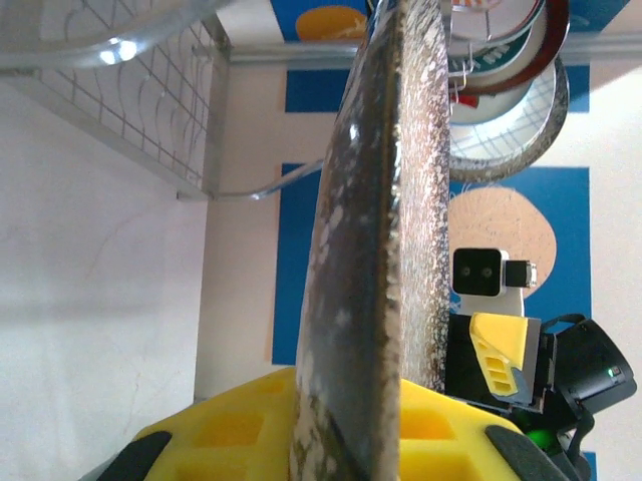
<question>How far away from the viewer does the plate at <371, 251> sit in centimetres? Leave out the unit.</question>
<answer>6.1</answer>
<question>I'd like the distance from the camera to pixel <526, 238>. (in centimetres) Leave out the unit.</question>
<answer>77.3</answer>
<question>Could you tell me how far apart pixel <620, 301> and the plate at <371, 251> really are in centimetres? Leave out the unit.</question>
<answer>89.3</answer>
